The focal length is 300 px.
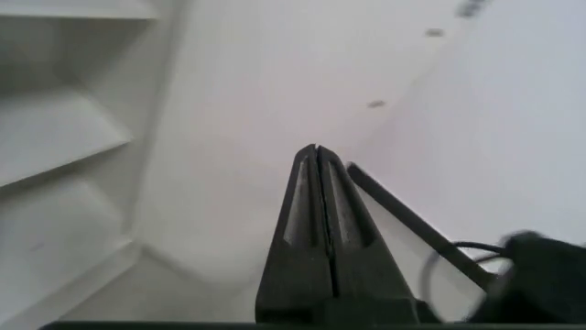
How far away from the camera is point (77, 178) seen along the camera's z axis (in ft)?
1.324

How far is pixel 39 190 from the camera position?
1.159 feet

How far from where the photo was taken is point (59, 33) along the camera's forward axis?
289mm

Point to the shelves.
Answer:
(55, 137)

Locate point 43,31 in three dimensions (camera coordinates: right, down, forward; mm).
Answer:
(-231, -128, 276)

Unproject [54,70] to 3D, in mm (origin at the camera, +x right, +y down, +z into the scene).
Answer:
(-243, -102, 304)

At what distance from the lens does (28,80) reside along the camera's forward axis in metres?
0.286

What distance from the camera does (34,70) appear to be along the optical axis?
0.941 ft

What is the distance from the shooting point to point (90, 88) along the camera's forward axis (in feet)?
1.161

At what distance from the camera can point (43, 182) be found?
356mm

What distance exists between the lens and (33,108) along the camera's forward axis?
299 millimetres
